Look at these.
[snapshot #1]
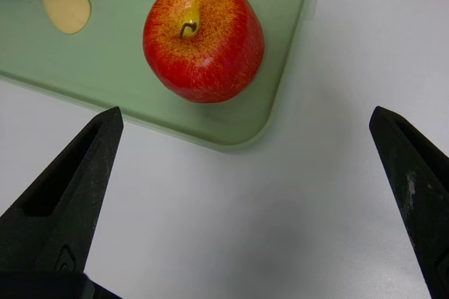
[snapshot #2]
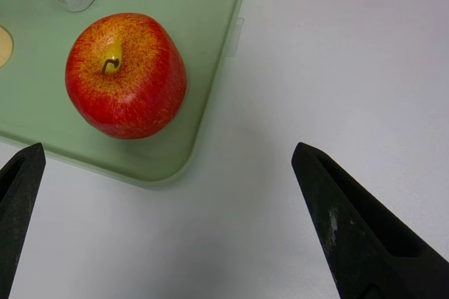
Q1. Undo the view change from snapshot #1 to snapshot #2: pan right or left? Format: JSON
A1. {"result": "left"}

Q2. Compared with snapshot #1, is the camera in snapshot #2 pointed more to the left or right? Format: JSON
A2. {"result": "right"}

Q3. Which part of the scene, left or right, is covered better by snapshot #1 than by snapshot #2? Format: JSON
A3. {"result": "left"}

